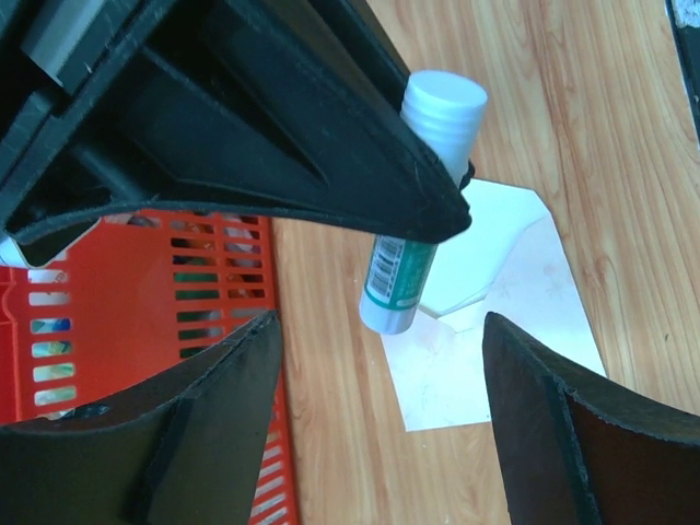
Q: Say the depth of point column 47, row 103.
A: 0.103 m
Q: Determine the distance from point column 270, row 251 to point column 618, row 338.
A: 0.337 m
Q: Tell me if point column 618, row 338 is farther away than point column 270, row 251. Return a boolean.
A: False
Q: Need depth of point column 567, row 394 from the camera.
A: 0.085 m
Q: Depth comparison between point column 663, row 231 and point column 232, row 455: which is farther?
A: Point column 663, row 231
Q: How far away from the viewer does point column 234, row 101 sit?
A: 0.107 m
